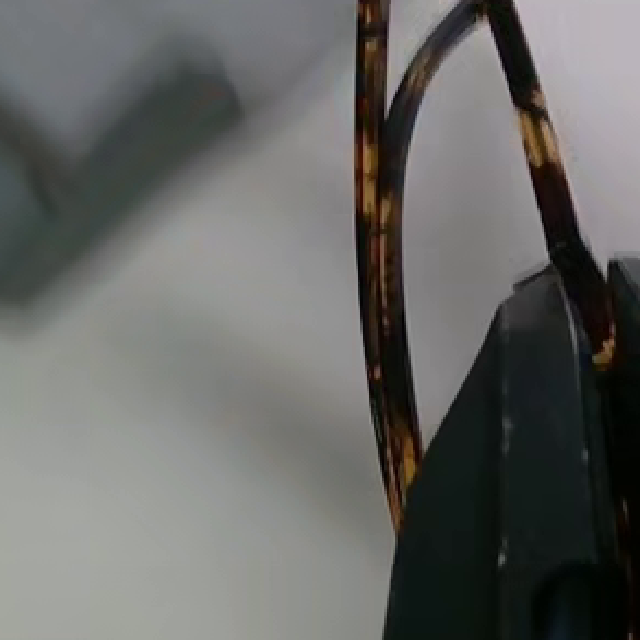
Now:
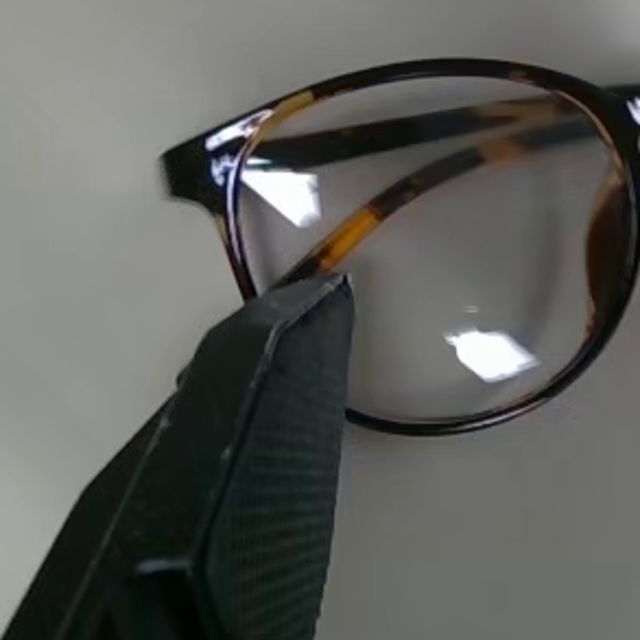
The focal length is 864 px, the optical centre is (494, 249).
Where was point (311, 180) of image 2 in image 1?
out of view
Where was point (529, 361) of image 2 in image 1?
out of view
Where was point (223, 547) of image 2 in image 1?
on the gripper
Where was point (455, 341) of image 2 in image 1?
out of view
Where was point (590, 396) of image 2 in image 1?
out of view
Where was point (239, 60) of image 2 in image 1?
out of view
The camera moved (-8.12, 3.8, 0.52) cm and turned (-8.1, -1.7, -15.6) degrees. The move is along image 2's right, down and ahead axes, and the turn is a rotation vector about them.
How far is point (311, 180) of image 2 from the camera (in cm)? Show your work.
Match in image 1: out of view, so can't triangulate
Depth ≈ 11.9 cm
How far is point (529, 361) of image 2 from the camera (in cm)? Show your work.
Match in image 1: out of view, so can't triangulate
Depth ≈ 12.2 cm
